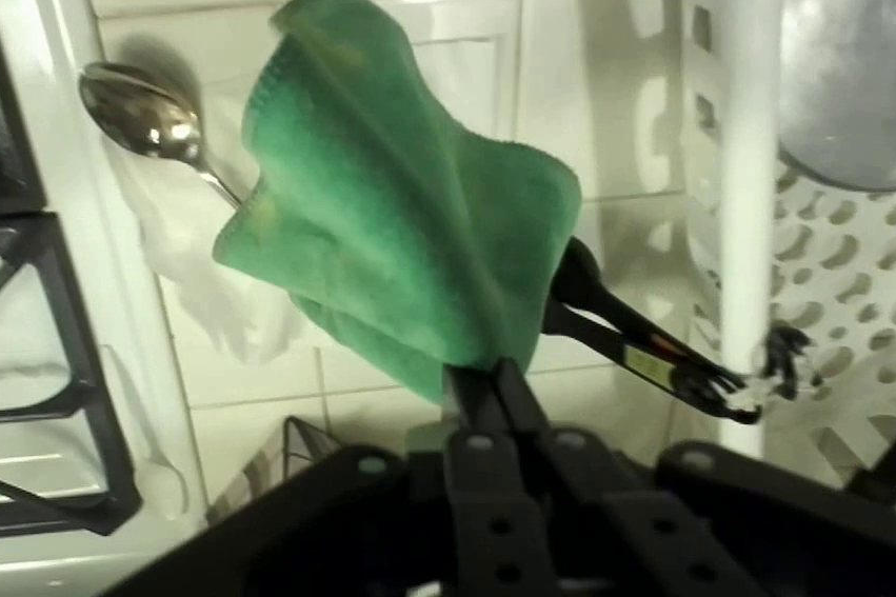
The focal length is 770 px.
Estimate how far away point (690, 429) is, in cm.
51.4
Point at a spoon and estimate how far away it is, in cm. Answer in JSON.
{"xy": [143, 114], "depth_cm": 35.1}
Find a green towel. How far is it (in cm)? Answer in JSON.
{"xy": [405, 219], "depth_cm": 15.9}
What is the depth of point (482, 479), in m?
0.12
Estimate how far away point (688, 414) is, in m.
0.51
